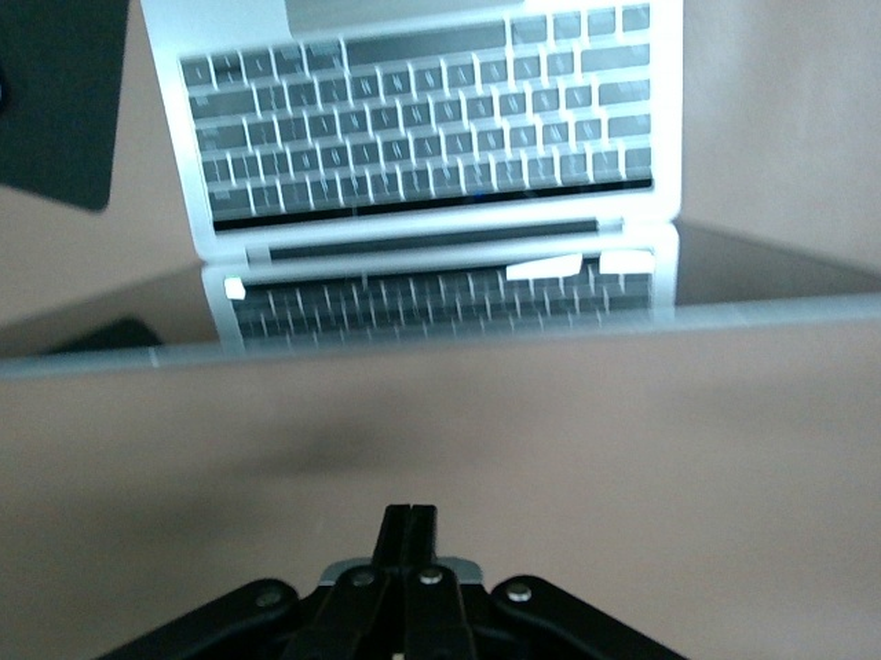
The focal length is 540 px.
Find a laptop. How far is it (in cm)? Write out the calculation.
Pixel: (337, 124)
Opposite edges: (172, 136), (680, 136)
Apparent size = 680 − 172 = 508 px
True size ≈ 30.2 cm
Depth = focal length × true size ÷ apparent size = 540 × 30.2 ÷ 508 = 32.1 cm
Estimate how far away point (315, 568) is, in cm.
40.3
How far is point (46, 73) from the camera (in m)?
0.323
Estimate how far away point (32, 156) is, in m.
0.337
